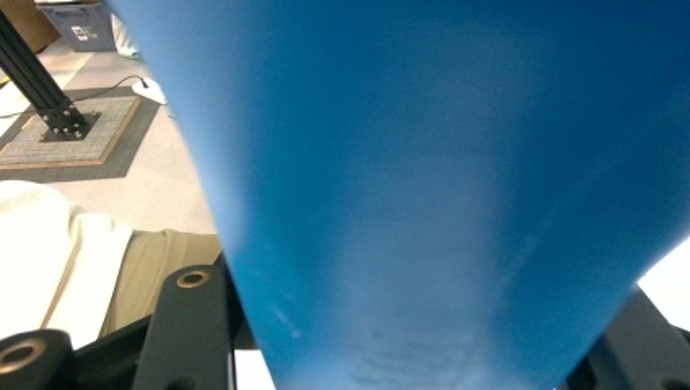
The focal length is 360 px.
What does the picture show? A large, smooth blue object fills most of a close-up view, with black gripper parts at the lower edges and a floor with a black post behind.
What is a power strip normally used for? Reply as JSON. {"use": "supplying power to several electrical devices from one outlet"}
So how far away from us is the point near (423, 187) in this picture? From where the picture was taken, the point near (423, 187) is about 5.1 cm away.
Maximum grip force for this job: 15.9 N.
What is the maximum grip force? The maximum grip force is 15.9 N.
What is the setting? An indoor room
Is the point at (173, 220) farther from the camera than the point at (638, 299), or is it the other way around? When the point at (173, 220) and the point at (638, 299) are compared by camera distance, the farther is the point at (173, 220).
